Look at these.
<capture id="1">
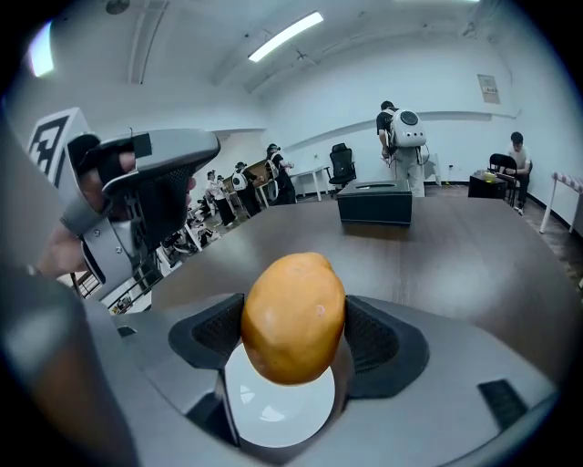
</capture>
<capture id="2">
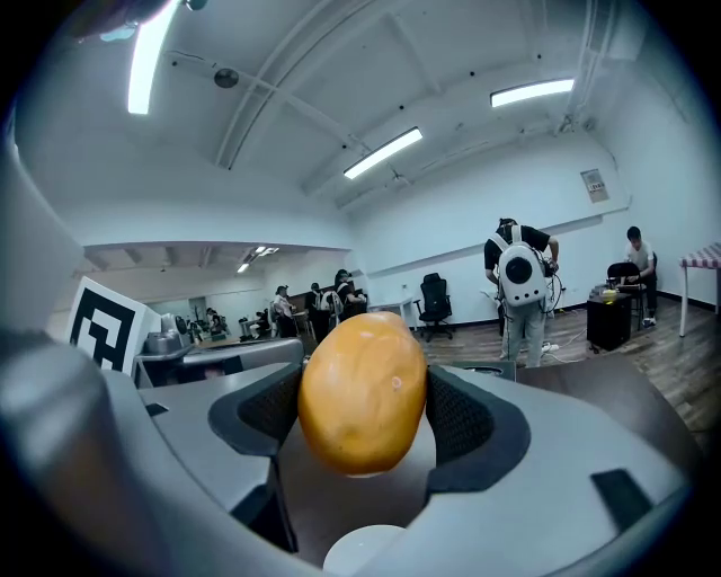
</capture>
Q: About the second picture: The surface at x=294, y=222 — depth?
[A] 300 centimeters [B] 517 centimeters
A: [A]
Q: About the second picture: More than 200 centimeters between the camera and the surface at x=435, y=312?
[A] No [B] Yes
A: [B]
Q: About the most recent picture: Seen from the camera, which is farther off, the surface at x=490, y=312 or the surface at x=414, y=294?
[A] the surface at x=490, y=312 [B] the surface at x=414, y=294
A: [B]
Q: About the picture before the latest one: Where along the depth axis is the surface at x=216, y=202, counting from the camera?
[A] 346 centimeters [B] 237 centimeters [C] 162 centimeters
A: [A]
